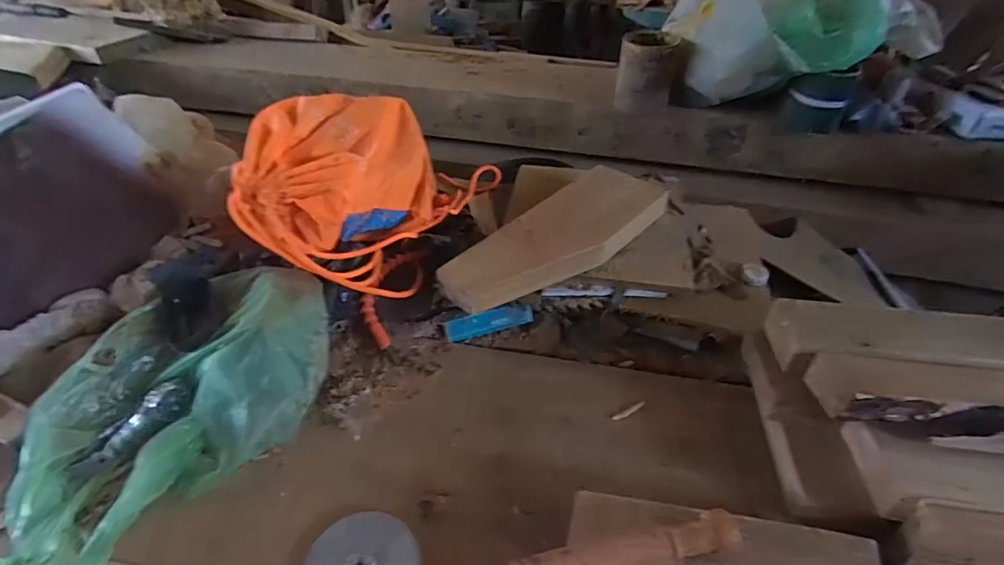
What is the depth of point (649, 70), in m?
0.943
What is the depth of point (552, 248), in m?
0.613
